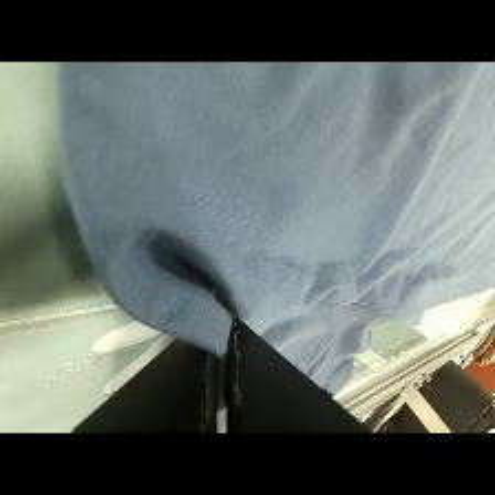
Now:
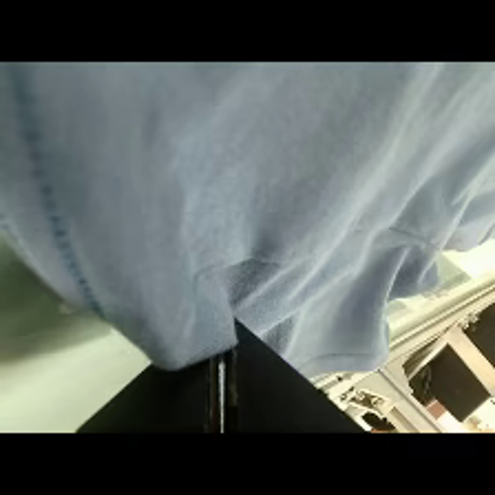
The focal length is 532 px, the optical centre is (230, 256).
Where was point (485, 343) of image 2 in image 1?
[437, 401]
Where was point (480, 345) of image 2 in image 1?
[433, 403]
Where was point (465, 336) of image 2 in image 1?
[419, 395]
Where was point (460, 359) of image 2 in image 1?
[415, 416]
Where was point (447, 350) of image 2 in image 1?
[404, 407]
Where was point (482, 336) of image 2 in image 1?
[436, 395]
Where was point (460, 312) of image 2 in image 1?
[414, 373]
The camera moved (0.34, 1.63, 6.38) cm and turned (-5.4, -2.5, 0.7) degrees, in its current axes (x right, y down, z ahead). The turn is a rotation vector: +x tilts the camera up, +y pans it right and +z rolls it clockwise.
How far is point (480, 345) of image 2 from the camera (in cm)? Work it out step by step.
In image 1: (433, 403)
Lens distortion: small
Without the rotation = (433, 403) rotated by (5.4, 2.5, -0.7) degrees = (457, 350)
Shift in x = 457 − 480 = -23 px
Pixels from centre = 457 − 230 = 227 px
Depth = (focal length × move right − pixels from centre × move ahead) ÷ shift = (532 × 0.34 − 227 × 6.38) ÷ (-23) = (180.88 − 1448.26) ÷ (-23) = -1267.38 ÷ (-23) = 55.1 cm
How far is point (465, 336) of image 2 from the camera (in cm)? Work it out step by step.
In image 1: (419, 395)
Lens distortion: small
Without the rotation = (419, 395) rotated by (5.4, 2.5, -0.7) degrees = (443, 342)
Shift in x = 443 − 465 = -22 px
Pixels from centre = 443 − 230 = 213 px
Depth = (focal length × move right − pixels from centre × move ahead) ÷ shift = (532 × 0.34 − 213 × 6.38) ÷ (-22) = (180.88 − 1358.94) ÷ (-22) = -1178.06 ÷ (-22) = 53.5 cm
